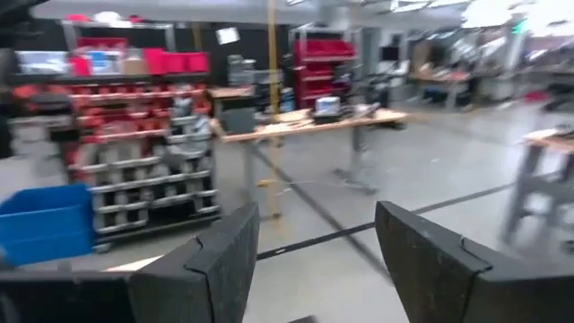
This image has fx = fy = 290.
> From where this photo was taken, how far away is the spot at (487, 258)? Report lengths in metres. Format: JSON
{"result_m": 0.062}
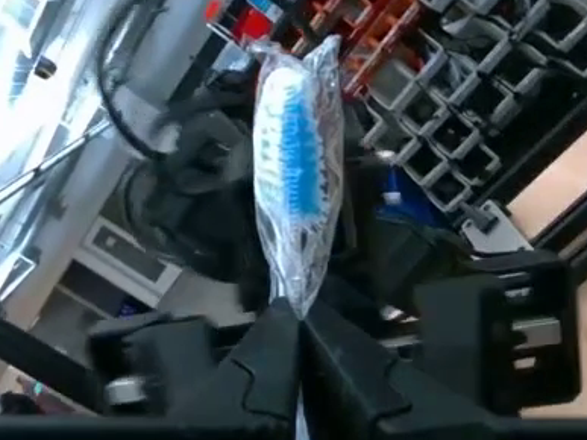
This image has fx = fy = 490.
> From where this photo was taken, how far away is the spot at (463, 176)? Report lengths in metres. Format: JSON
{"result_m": 2.098}
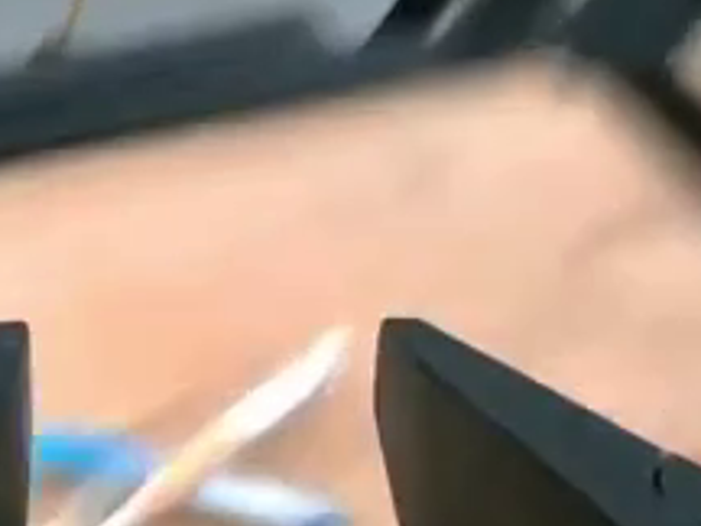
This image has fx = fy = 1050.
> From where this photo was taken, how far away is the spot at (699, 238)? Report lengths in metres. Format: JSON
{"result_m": 0.632}
